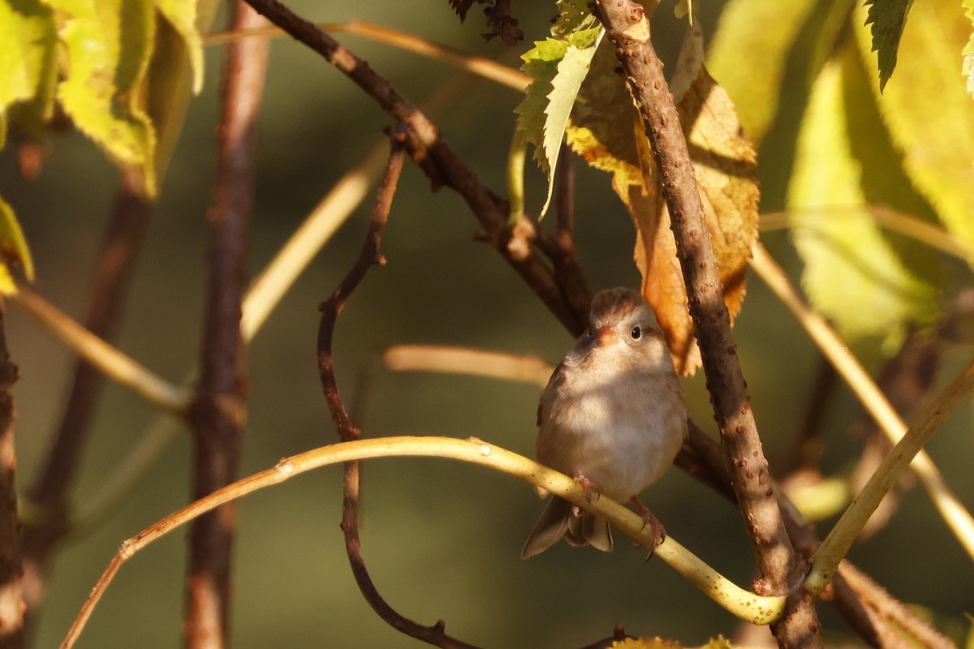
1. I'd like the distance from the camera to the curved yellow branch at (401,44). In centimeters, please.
62.2cm, roughly.
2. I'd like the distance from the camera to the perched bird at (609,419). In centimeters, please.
78.2cm, roughly.
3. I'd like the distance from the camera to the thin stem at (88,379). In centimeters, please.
85.1cm, roughly.
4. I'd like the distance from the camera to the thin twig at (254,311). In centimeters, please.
71.7cm, roughly.
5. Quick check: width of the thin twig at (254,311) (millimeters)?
Roughly 12mm.
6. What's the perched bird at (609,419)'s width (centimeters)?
It measures about 7.0cm.
